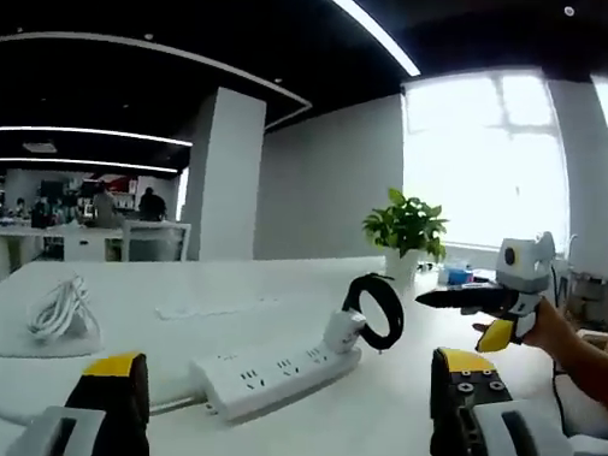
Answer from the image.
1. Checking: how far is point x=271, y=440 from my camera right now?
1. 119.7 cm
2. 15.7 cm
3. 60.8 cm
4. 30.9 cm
2. 15.7 cm
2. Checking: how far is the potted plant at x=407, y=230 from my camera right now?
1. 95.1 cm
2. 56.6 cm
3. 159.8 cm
1. 95.1 cm
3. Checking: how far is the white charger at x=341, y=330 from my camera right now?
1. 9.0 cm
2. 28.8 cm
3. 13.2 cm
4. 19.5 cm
2. 28.8 cm
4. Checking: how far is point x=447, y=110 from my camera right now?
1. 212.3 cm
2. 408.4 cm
1. 212.3 cm
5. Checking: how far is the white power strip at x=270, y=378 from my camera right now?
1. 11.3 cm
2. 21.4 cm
2. 21.4 cm
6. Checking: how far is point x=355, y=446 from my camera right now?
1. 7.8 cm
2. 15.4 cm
2. 15.4 cm
